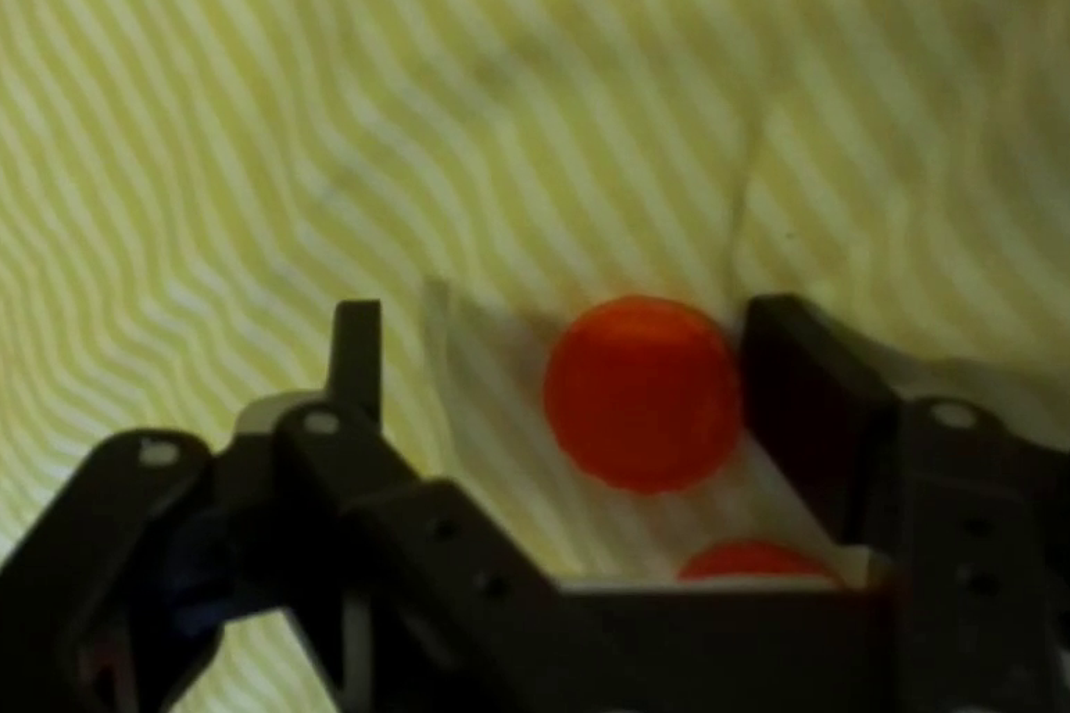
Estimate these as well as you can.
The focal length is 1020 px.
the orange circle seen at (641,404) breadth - 3.0 centimetres
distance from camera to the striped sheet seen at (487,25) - 16.2 centimetres
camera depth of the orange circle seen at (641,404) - 15.5 centimetres
